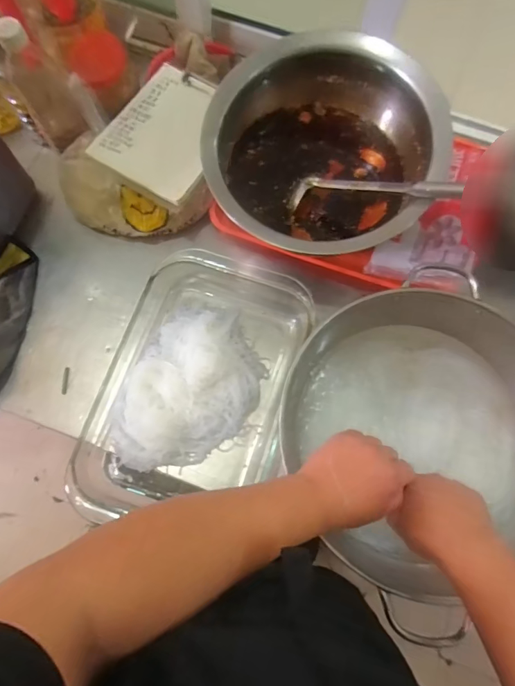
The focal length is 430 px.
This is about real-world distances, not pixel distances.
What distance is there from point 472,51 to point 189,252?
2488 millimetres

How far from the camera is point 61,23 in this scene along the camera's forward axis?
644mm

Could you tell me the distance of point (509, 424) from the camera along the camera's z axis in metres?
0.586

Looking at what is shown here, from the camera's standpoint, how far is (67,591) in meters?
0.256

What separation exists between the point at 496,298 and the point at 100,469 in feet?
2.145

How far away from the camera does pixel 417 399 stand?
59.8 cm

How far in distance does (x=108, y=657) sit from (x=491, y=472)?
49.9 centimetres

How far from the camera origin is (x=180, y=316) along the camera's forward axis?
63.6cm

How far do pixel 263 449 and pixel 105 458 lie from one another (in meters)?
0.218

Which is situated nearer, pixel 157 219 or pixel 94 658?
pixel 94 658

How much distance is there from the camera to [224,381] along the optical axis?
59.8 cm

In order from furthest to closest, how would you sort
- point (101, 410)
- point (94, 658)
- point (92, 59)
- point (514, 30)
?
point (514, 30)
point (92, 59)
point (101, 410)
point (94, 658)

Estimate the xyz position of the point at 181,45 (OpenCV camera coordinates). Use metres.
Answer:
(-0.122, -0.475, 0.693)

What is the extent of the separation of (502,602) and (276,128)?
2.112ft

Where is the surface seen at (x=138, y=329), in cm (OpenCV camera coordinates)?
(-16.9, -1.9, 61.3)

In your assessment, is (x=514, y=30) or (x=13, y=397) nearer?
(x=13, y=397)

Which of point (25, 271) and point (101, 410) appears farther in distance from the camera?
point (25, 271)

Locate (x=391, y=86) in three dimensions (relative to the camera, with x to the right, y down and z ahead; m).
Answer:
(0.180, -0.347, 0.584)

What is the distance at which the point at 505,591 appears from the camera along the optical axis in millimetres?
347

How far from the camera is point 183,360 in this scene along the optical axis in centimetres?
59.9

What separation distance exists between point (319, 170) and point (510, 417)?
444mm

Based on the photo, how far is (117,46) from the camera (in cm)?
64.1

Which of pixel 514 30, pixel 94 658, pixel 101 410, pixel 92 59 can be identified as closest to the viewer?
pixel 94 658
